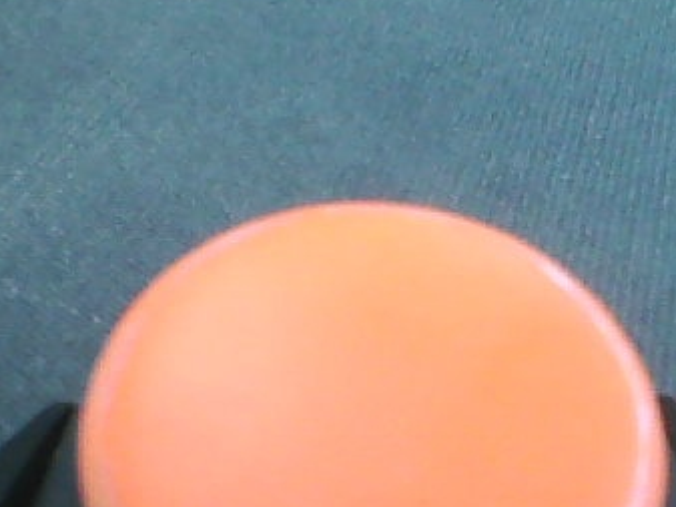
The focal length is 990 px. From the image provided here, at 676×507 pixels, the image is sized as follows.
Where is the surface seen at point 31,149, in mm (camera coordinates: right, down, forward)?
(-61, -21, 198)

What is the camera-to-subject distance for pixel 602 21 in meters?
0.245

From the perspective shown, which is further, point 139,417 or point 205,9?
point 205,9

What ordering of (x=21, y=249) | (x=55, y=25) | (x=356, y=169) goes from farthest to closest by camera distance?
(x=55, y=25) > (x=356, y=169) > (x=21, y=249)

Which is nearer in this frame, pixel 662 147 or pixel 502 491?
pixel 502 491

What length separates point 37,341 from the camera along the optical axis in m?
0.168

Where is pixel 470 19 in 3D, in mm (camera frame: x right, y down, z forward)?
(32, -57, 240)

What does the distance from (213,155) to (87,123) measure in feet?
0.090

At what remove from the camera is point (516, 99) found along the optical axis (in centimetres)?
22.1

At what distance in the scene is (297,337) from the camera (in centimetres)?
8.1

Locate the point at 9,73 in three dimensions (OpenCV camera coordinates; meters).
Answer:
(-0.071, -0.039, 0.213)

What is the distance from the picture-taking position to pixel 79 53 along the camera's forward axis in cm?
21.9

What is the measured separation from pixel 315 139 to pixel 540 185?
47mm

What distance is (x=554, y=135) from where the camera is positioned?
215 mm

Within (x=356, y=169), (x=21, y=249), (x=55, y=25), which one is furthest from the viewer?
(x=55, y=25)

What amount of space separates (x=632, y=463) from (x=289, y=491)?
0.080 feet

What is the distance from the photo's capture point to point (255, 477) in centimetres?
7.2

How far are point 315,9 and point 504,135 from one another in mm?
58

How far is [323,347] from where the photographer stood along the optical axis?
8.0cm

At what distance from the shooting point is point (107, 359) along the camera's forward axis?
82 mm

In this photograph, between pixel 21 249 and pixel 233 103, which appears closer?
pixel 21 249

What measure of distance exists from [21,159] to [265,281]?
0.126 meters
